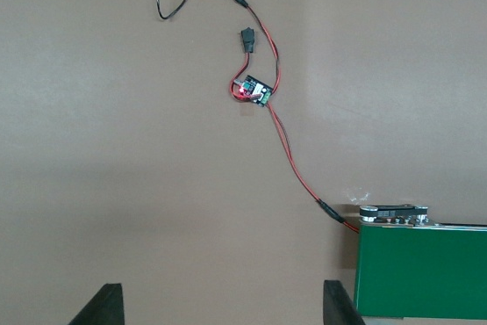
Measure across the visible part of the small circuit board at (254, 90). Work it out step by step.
Physical span ≈ 5.2 cm
Edges: (241, 83), (269, 98)
Span in pixels = √((269 - 241)² + (98 - 83)²) = 32 px
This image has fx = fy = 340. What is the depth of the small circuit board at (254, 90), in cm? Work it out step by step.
Distance from the camera = focal length × physical span / span in pixels = 340 × 5.2 / 32 = 55.2 cm
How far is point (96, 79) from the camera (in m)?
0.56
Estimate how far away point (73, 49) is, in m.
0.56
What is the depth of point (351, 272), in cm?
60.9
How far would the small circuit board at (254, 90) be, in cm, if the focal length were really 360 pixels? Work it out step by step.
Distance from the camera = focal length × physical span / span in pixels = 360 × 5.2 / 32 = 58.5 cm
